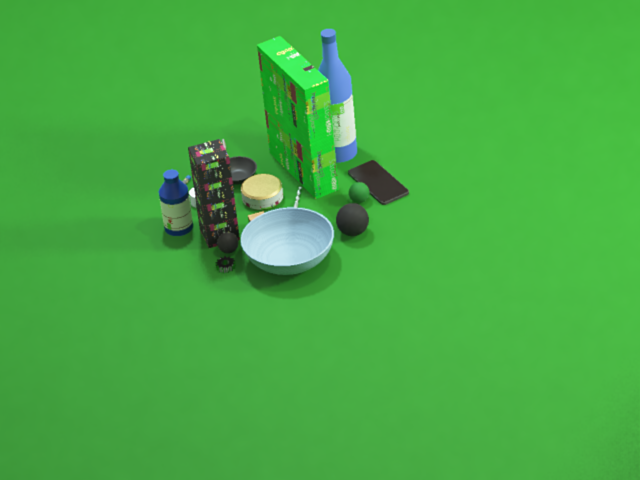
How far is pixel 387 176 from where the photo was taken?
459.7 centimetres

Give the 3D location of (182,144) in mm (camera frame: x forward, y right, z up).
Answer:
(4759, -296, 206)

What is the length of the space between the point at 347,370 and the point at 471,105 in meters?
0.878

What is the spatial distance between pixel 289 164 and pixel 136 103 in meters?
0.457

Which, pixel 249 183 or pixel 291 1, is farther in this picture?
pixel 291 1

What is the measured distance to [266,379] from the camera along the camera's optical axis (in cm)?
414.7

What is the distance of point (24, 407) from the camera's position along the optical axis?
4.140 meters

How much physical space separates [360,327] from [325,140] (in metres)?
0.454

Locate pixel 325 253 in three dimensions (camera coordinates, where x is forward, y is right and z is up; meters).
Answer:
(4.349, 0.011, -0.027)

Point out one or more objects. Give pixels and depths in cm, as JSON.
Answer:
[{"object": "bowl", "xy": [242, 168], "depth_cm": 466.2}]

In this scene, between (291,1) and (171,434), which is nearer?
(171,434)

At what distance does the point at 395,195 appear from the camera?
4544mm

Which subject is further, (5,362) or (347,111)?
(347,111)

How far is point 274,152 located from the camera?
4680 mm

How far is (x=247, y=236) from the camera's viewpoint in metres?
4.420

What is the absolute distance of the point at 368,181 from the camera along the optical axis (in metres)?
4.588

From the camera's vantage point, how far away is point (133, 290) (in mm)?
4384

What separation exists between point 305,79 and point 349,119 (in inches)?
8.60
